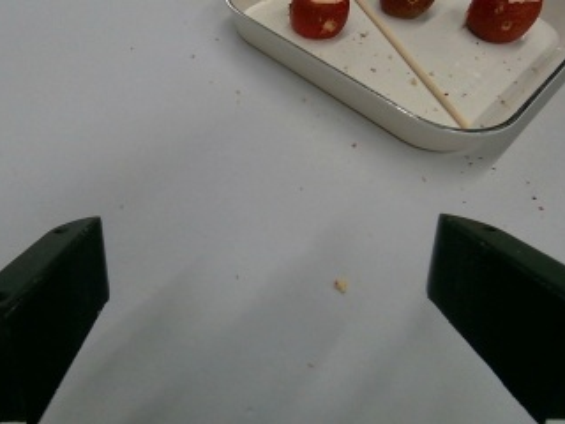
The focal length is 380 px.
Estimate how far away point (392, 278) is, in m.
0.130
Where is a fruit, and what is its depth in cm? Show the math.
Position in the image: (318, 18)
Edge pixels: (290, 20), (346, 20)
Size in the image = 346 - 290 = 56 px
Actual size ≈ 2.8 cm
Depth = focal length * actual size / size in the image = 380 * 2.8 / 56 = 19.0 cm
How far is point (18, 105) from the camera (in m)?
0.173
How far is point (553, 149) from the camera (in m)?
0.163
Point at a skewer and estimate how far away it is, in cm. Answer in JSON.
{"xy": [412, 62], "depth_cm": 18.8}
